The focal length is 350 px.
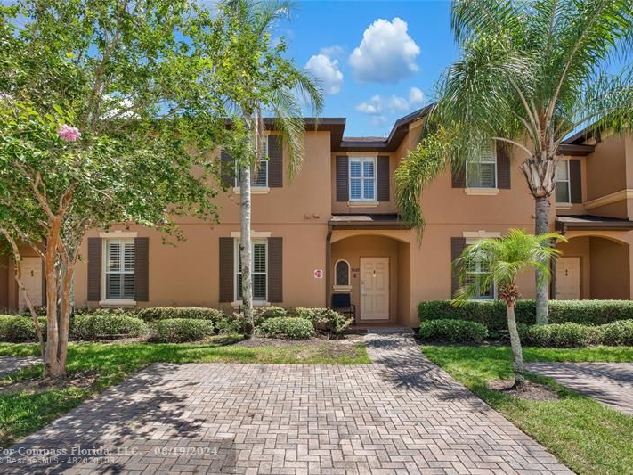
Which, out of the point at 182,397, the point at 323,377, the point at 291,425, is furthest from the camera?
the point at 323,377

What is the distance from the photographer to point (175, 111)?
21.2 feet

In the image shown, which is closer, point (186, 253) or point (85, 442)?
point (85, 442)

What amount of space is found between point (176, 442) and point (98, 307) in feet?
28.9

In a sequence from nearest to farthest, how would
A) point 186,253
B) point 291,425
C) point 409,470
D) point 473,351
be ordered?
point 409,470 < point 291,425 < point 473,351 < point 186,253

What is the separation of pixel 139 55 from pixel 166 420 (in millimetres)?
5941

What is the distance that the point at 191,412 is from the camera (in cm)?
499

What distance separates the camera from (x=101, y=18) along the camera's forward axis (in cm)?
564

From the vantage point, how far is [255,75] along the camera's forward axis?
6.65m

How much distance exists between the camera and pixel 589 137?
45.5 ft

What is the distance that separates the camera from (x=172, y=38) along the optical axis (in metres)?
6.23

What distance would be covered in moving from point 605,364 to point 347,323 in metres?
5.88

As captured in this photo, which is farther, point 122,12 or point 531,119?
point 531,119

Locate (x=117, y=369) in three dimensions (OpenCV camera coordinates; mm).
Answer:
(-3935, 2596, 6790)

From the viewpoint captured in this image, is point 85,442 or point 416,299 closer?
point 85,442

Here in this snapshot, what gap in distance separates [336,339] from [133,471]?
6.91 m

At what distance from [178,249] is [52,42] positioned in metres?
6.89

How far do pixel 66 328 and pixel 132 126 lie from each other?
3890 millimetres

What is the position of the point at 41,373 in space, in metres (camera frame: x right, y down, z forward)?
(-5.15, 2.55, 6.39)

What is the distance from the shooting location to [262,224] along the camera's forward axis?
37.5 feet

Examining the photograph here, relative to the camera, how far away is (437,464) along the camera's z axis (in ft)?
12.5

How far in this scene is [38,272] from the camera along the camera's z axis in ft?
41.1

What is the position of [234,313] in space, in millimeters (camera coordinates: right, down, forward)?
(-2521, 2318, 10695)
